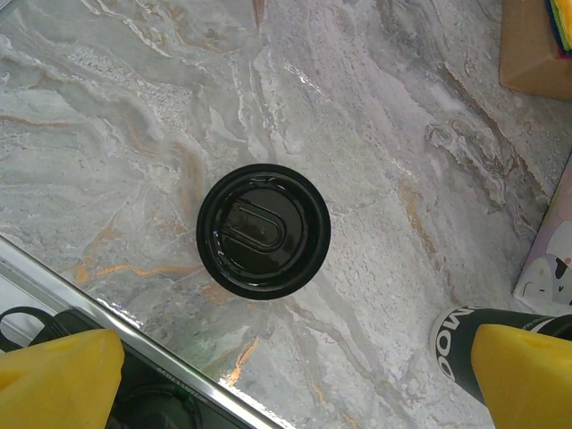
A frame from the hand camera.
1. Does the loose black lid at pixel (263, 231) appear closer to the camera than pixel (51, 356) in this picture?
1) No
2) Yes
1
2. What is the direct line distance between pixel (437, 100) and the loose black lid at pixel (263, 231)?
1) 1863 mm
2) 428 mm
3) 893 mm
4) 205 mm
4
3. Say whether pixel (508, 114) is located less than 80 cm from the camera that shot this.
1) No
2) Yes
2
